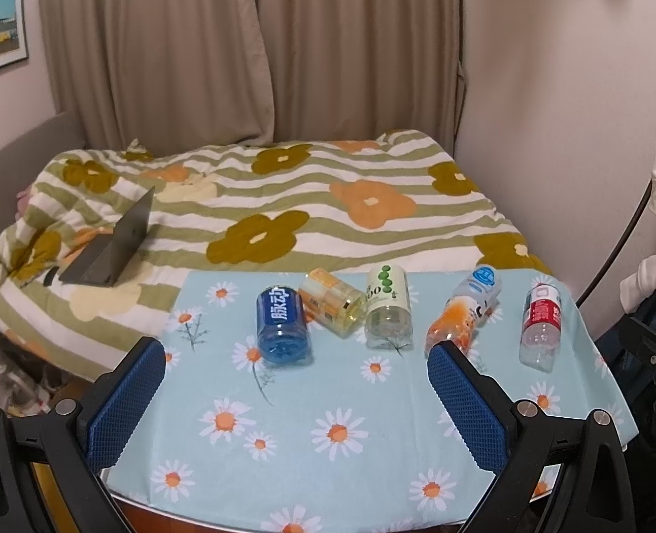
- What's the distance between the spot at pixel x=83, y=235 and the spot at pixel x=98, y=24, in cm? Leave out the unit.
= 112.9
- What distance separates the spot at pixel x=218, y=376 from the camera, in cm? Leave out the unit.
= 37.3
- Which is nearer to us in this shot, the spot at pixel x=452, y=250 or the spot at pixel x=83, y=235?
= spot at pixel x=452, y=250
- please estimate depth for the spot at pixel x=115, y=20
(Unit: cm) Leave out the unit.
= 90.1
- Estimate depth: the spot at pixel x=232, y=207. (Unit: cm) Leave out the unit.
= 102.4
- Range to the spot at pixel x=450, y=183, in cm? Leave out the unit.
= 111.0
- Work out how far the spot at pixel x=452, y=250 is from the spot at pixel x=450, y=183. (Unit: cm) Leave out the unit.
= 50.9
- what depth is the spot at pixel x=98, y=24 at
(Unit: cm) Leave out the unit.
= 86.7
